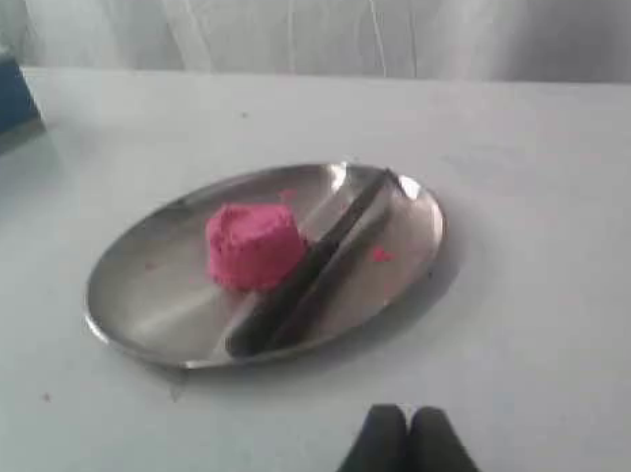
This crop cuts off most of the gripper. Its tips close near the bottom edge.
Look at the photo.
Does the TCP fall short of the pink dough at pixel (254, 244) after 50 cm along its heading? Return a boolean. False
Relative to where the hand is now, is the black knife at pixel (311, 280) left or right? left
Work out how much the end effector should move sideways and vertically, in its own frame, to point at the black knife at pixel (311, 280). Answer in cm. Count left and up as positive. +5.9, -9.0
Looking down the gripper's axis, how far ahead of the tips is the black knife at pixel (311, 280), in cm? 32.5
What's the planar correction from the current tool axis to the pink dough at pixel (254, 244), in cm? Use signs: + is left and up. +9.5, -6.4
